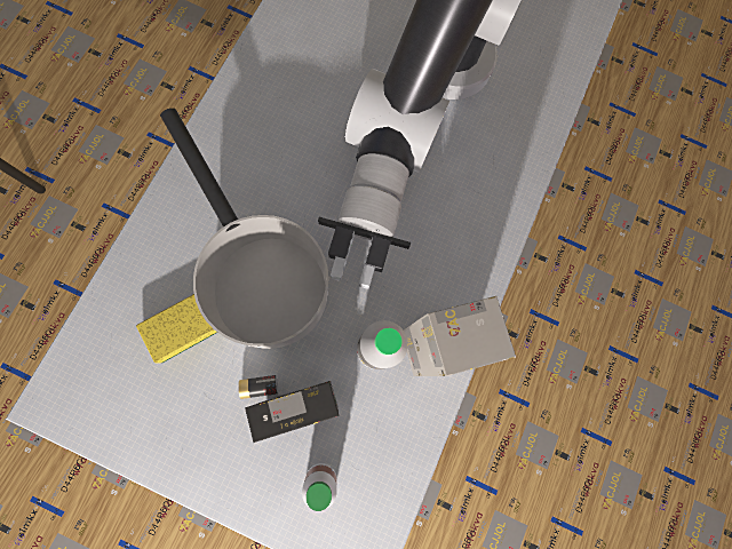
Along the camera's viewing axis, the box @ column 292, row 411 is 508 mm out.
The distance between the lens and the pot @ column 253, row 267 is 701 mm.
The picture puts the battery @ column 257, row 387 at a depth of 645 mm.
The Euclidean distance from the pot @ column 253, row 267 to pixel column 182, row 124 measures 214 mm.
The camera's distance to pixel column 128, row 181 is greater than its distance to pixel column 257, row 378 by 859 mm.
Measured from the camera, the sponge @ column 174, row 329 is 655 mm away.
